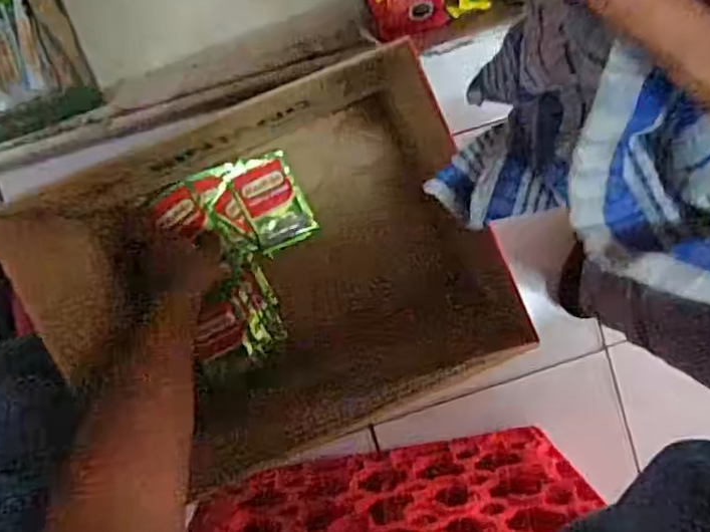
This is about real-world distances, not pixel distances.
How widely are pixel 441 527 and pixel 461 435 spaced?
0.210m

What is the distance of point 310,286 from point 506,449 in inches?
11.32

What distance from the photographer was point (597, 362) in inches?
30.27

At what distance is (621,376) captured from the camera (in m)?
0.773

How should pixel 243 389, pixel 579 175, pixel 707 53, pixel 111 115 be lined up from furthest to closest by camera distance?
1. pixel 243 389
2. pixel 111 115
3. pixel 579 175
4. pixel 707 53

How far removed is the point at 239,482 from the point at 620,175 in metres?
0.579

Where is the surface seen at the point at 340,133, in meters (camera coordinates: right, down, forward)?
(-0.015, -0.148, 0.717)

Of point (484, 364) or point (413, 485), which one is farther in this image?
point (484, 364)

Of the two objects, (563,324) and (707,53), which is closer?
(707,53)

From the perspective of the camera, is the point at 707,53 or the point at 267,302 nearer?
the point at 707,53

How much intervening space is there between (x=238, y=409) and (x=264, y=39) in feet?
1.300

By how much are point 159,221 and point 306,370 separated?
0.234 metres

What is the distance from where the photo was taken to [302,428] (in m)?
0.745

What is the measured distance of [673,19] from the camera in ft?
0.617

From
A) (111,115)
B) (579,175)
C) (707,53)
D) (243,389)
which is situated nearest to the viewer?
(707,53)

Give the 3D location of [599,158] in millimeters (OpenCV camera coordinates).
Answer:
(95, -42, 244)

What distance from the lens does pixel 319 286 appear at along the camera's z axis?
752mm

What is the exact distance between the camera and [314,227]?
0.733 meters

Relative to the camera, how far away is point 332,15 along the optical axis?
658 mm

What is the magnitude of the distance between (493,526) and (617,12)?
46.1cm

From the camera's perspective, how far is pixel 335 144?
71.9cm

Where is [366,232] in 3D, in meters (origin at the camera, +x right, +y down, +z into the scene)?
(0.013, -0.039, 0.750)

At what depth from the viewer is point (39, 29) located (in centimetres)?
54.5
